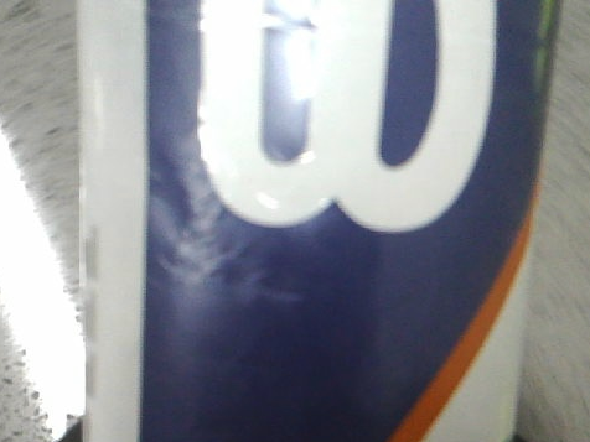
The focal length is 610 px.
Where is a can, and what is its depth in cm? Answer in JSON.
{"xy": [309, 170], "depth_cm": 6.5}
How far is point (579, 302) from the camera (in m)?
0.21
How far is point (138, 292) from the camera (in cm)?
6.8
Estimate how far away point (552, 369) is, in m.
0.20
